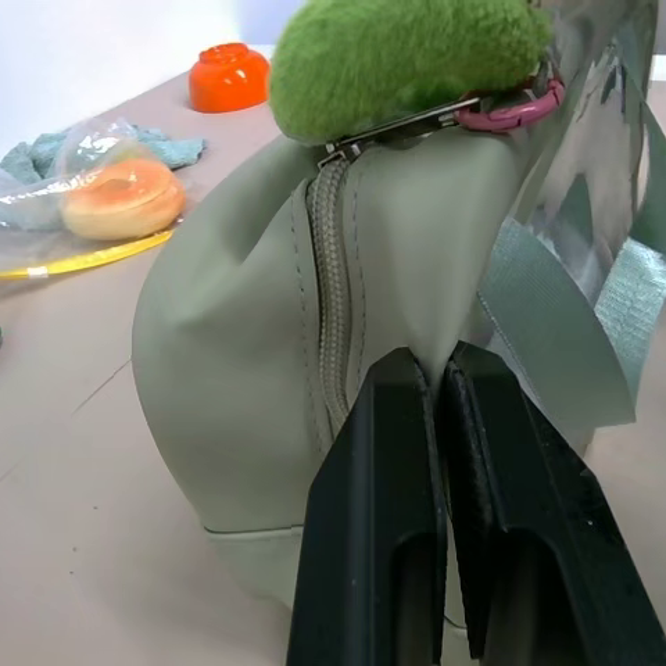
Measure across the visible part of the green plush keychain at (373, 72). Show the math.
Physical span ≈ 4.8 cm
Edge pixels: (272, 72), (533, 72)
Apparent span = 533 − 272 = 261 px
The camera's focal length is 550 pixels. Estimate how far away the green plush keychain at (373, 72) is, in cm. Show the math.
Distance from the camera = focal length × physical span ÷ apparent span = 550 × 4.8 ÷ 261 = 10.1 cm
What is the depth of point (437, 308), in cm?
9.5
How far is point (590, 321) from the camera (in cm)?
12.8
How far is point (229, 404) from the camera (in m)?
0.119
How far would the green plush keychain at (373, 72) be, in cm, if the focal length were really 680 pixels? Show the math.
Distance from the camera = focal length × physical span ÷ apparent span = 680 × 4.8 ÷ 261 = 12.5 cm
